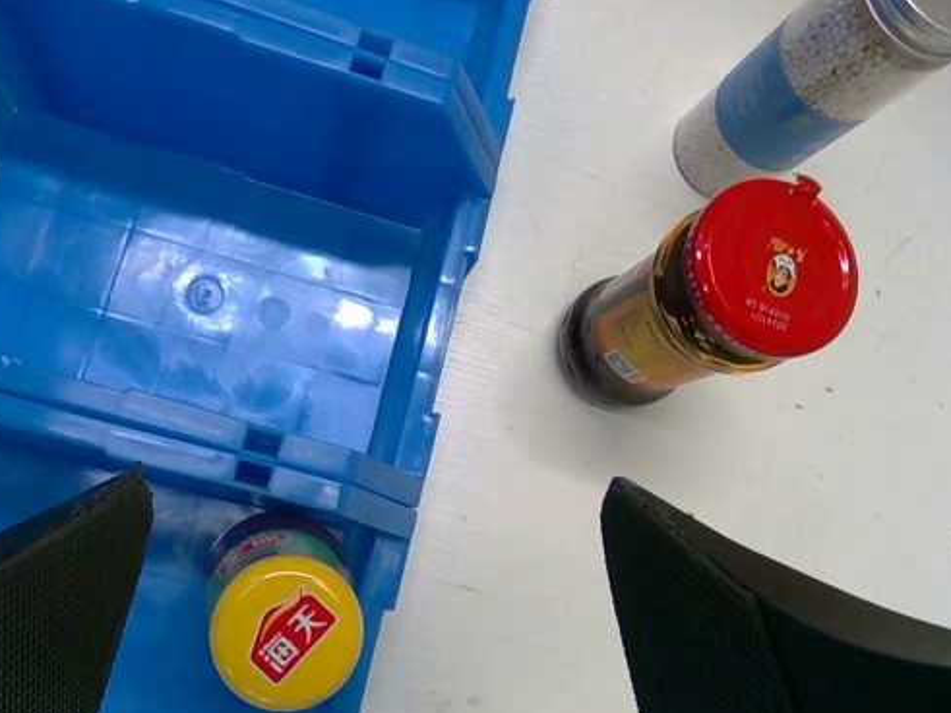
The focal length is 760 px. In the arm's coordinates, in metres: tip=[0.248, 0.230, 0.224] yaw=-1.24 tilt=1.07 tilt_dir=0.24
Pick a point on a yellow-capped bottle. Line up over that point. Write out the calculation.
Yellow-capped bottle: pixel (285, 613)
Where the gripper would land: (335, 513)
Gap right in the image: about -0.016 m
Gap up in the image: about -0.024 m
Image right, in the arm's axes = (cos(yaw), sin(yaw)) = (cos(-1.24), sin(-1.24)) = (0.325, -0.946)
Image up, in the arm's axes = (-sin(yaw), cos(yaw)) = (0.946, 0.325)
Move = gap right * image right + gap up * image up = -0.016 * (0.325, -0.946) + (-0.024) * (0.946, 0.325) = (-0.028, 0.007) m
New position = tip + move = (0.248, 0.230) + (-0.028, 0.007) = (0.220, 0.237) m
Length of the move = sqrt((-0.028)^2 + 0.007^2) = 0.029 m
Lined up before the move (within 0.02 m)? 0.029 >= 0.02, so no
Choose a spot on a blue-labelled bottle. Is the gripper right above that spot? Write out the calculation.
Blue-labelled bottle: pixel (915, 0)
Where the gripper would land: (335, 513)
Gap right in the image: about 0.207 m
Gap up in the image: about 0.190 m
Image right, in the arm's axes = (cos(yaw), sin(yaw)) = (cos(-1.24), sin(-1.24)) = (0.325, -0.946)
Image up, in the arm's axes = (-sin(yaw), cos(yaw)) = (0.946, 0.325)
Move = gap right * image right + gap up * image up = 0.207 * (0.325, -0.946) + 0.190 * (0.946, 0.325) = (0.247, -0.134) m
New position = tip + move = (0.248, 0.230) + (0.247, -0.134) = (0.495, 0.096) m
Length of the move = sqrt(0.247^2 + (-0.134)^2) = 0.281 m
Lined up (within 0.02 m)? 0.281 >= 0.02, so no
